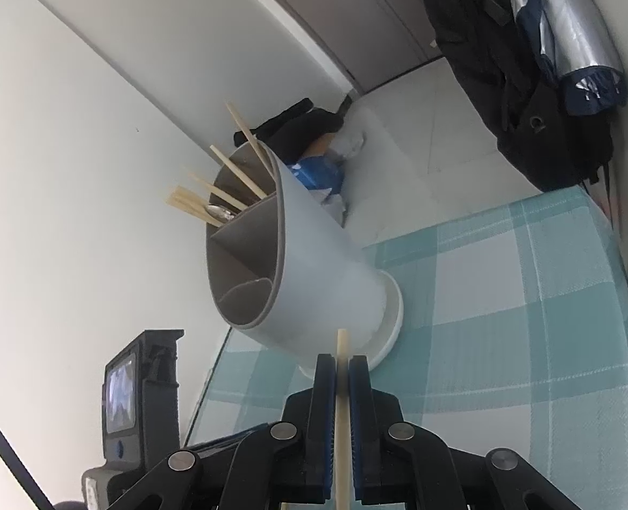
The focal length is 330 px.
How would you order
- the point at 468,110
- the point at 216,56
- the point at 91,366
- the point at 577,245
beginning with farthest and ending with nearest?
the point at 216,56, the point at 468,110, the point at 91,366, the point at 577,245

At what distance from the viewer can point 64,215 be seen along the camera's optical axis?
2.938 feet

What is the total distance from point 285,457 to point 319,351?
0.543 ft

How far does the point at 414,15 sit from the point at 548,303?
92.95 inches

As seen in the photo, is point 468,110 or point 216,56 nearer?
point 468,110

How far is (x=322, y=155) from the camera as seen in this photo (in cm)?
144.7

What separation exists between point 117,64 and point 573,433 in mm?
1721

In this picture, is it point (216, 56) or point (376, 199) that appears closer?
point (376, 199)

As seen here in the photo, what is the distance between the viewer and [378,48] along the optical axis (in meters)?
2.063

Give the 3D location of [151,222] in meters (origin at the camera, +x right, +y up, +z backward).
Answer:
(-0.608, 0.127, -1.133)

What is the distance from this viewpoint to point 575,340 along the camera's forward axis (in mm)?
151

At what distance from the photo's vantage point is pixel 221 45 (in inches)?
62.16

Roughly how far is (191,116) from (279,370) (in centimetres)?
139.0

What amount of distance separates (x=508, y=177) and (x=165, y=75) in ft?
4.902

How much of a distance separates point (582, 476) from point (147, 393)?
249 mm

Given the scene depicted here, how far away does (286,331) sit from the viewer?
218 millimetres

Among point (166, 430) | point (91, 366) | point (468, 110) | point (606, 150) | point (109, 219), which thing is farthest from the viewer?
point (468, 110)

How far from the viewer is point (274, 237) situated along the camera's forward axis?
24.3 cm

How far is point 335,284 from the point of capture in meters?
0.222

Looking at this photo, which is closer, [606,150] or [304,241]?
[304,241]

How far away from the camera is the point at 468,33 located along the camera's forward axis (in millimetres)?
266

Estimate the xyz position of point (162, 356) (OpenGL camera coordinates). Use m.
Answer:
(-0.096, -0.061, -0.184)

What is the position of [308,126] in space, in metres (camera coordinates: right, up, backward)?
(-0.030, 0.571, -1.395)
